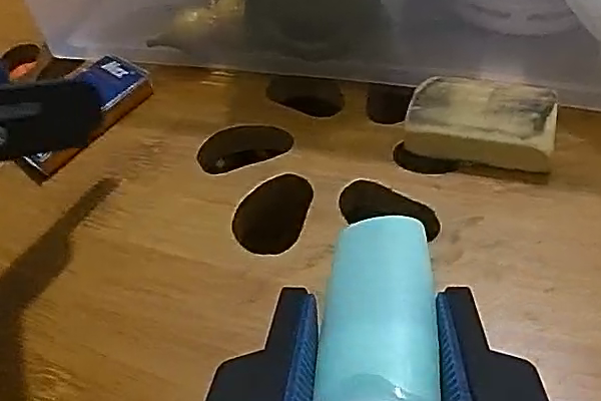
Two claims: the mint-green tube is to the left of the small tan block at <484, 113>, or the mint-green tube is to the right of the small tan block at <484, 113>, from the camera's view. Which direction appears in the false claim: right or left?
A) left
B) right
B
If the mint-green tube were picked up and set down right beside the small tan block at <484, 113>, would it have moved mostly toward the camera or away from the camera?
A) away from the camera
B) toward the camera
A
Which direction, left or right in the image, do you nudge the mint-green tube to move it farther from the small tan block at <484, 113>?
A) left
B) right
A
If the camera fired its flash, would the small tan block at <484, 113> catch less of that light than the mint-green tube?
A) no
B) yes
B
